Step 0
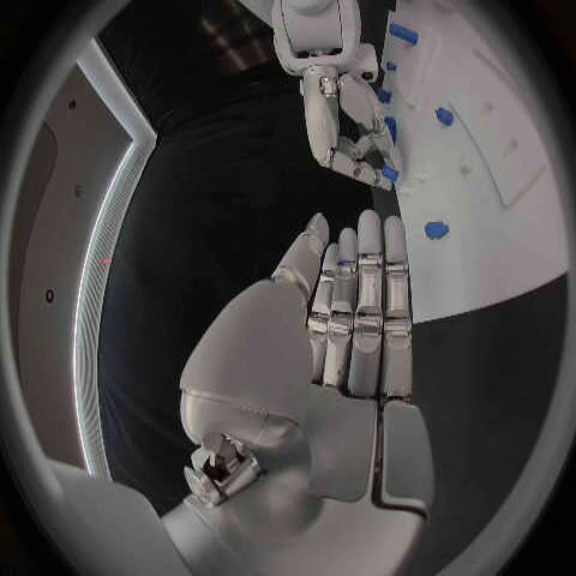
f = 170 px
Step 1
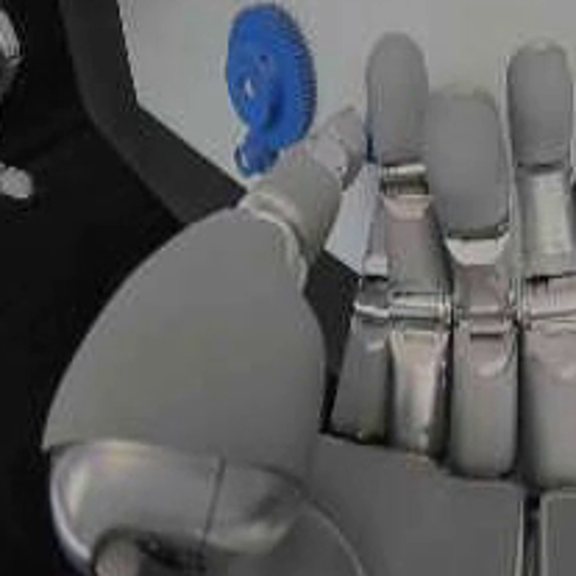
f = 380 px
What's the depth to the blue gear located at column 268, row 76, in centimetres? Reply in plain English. The camera depth at the blue gear located at column 268, row 76 is 16.6 centimeters.
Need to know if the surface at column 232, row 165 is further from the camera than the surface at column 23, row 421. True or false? False
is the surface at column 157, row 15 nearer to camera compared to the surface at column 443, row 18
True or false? False
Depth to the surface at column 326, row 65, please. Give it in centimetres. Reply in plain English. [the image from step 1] The range from the camera to the surface at column 326, row 65 is 15.8 centimeters.
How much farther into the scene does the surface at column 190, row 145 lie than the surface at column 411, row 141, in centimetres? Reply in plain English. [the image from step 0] The distance from the camera to the surface at column 190, row 145 exceeds that to the surface at column 411, row 141 by 76.0 centimeters.
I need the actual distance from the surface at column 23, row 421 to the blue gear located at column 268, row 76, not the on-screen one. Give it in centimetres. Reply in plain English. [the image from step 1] The surface at column 23, row 421 and the blue gear located at column 268, row 76 sit about 65.0 centimeters from each other.
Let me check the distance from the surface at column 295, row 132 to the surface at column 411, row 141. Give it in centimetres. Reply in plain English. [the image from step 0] distance from the surface at column 295, row 132 to the surface at column 411, row 141 is roughly 83.1 centimeters
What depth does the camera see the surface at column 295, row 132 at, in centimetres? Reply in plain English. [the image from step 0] The distance from the camera to the surface at column 295, row 132 is 75.5 centimeters.
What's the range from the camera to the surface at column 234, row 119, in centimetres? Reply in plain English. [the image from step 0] In camera coordinates, the surface at column 234, row 119 has a depth of 89.0 centimeters.
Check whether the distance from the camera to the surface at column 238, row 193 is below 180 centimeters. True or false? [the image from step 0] True
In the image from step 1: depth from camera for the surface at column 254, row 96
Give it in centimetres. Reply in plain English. The distance between the lens and the surface at column 254, row 96 is 17.9 centimeters.
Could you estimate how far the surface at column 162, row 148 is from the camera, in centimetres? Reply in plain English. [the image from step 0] In camera coordinates, the surface at column 162, row 148 has a depth of 95.8 centimeters.
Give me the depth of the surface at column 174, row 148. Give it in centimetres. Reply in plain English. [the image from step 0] Along the camera's viewing axis, the surface at column 174, row 148 is 93.6 centimeters out.
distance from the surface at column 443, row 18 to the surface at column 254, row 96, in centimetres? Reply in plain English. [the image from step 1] The surface at column 443, row 18 and the surface at column 254, row 96 sit about 10.0 centimeters from each other.
